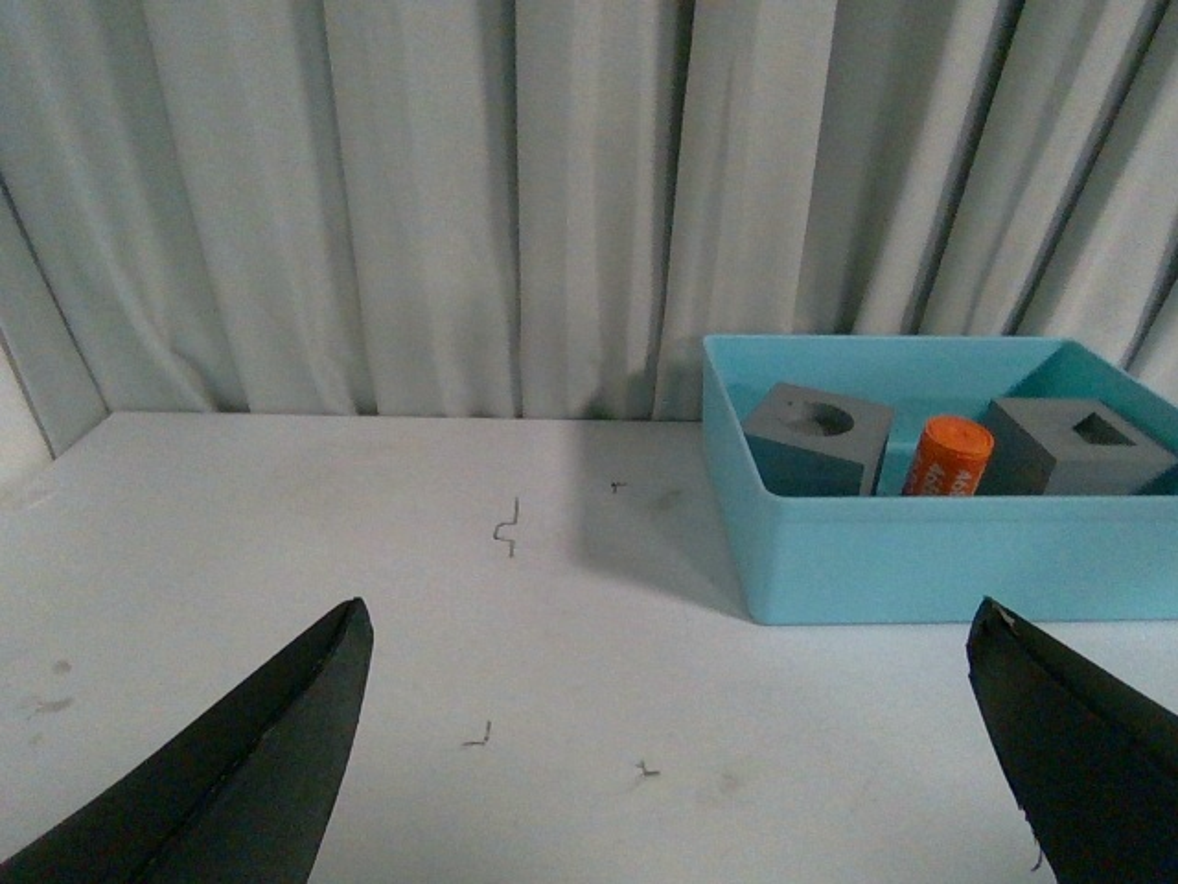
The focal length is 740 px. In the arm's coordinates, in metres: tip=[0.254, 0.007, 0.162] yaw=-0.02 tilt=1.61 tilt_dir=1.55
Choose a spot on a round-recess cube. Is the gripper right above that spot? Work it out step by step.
Round-recess cube: at (814, 437)
Where the gripper would land: below the image
Offset right in the image ≈ 0.150 m
Offset up in the image ≈ 0.365 m
Image right, in the arm's axes = (cos(yaw), sin(yaw)) = (cos(-0.02), sin(-0.02)) = (1.000, -0.020)
Image up, in the arm's axes = (-sin(yaw), cos(yaw)) = (0.020, 1.000)
Move = offset right · image right + offset up · image up = 0.150 · (1.000, -0.020) + 0.365 · (0.020, 1.000) = (0.157, 0.362) m
New position = tip + move = (0.254, 0.007) + (0.157, 0.362) = (0.411, 0.369) m
Distance to move = √(0.157² + 0.362²) = 0.395 m
Lined up (within 0.02 m)? 0.395 ≥ 0.02, so no
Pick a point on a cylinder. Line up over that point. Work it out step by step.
Cylinder: at (950, 457)
Where the gripper would land: below the image
Offset right in the image ≈ 0.226 m
Offset up in the image ≈ 0.327 m
Image right, in the arm's axes = (cos(yaw), sin(yaw)) = (cos(-0.02), sin(-0.02)) = (1.000, -0.020)
Image up, in the arm's axes = (-sin(yaw), cos(yaw)) = (0.020, 1.000)
Move = offset right · image right + offset up · image up = 0.226 · (1.000, -0.020) + 0.327 · (0.020, 1.000) = (0.233, 0.322) m
New position = tip + move = (0.254, 0.007) + (0.233, 0.322) = (0.487, 0.329) m
Distance to move = √(0.233² + 0.322²) = 0.397 m
Lined up before the move (within 0.02 m)? 0.397 ≥ 0.02, so no
